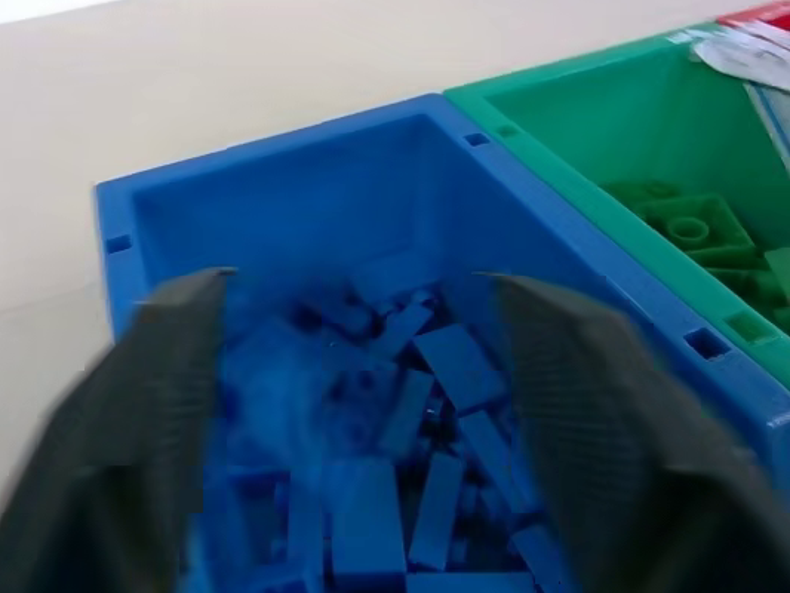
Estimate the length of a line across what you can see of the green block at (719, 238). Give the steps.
Actual size ~ 3.9 cm
Edge pixels: (670, 199), (752, 263)
Apparent size = sqrt((752 - 670)**2 + (263 - 199)**2) = 104 px
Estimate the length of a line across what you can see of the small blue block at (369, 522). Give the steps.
Actual size ~ 1.9 cm
Edge pixels: (332, 526), (401, 520)
Apparent size = sqrt((401 - 332)**2 + (526 - 520)**2) = 69 px
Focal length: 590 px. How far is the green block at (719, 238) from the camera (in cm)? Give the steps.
Distance from the camera = focal length * actual size / apparent size = 590 * 3.9 / 104 = 22.1 cm
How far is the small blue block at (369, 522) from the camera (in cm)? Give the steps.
Distance from the camera = focal length * actual size / apparent size = 590 * 1.9 / 69 = 16.2 cm
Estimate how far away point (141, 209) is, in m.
0.19
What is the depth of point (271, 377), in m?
0.20
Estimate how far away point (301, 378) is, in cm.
20.0
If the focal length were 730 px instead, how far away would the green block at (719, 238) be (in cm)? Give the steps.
Distance from the camera = focal length * actual size / apparent size = 730 * 3.9 / 104 = 27.4 cm
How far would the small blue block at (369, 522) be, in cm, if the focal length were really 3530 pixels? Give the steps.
Distance from the camera = focal length * actual size / apparent size = 3530 * 1.9 / 69 = 97.2 cm
